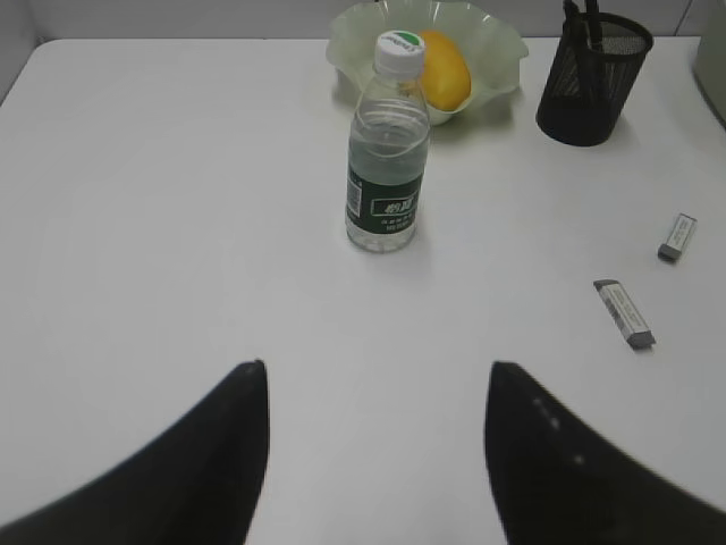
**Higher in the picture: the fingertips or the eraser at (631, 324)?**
In the picture, the eraser at (631, 324) appears higher than the fingertips.

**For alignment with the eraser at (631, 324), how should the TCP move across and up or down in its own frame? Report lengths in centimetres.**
Move 19.3 centimetres to the right and 12.3 centimetres down.

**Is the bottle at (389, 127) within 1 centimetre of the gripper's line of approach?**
No

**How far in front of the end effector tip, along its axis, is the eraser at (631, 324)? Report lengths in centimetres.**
Around 27.0 centimetres forward.

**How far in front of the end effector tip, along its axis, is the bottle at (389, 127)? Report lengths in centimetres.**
The bottle at (389, 127) is 28.3 centimetres ahead.

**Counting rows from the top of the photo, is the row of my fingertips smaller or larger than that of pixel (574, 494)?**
The row number is smaller for the fingertips.

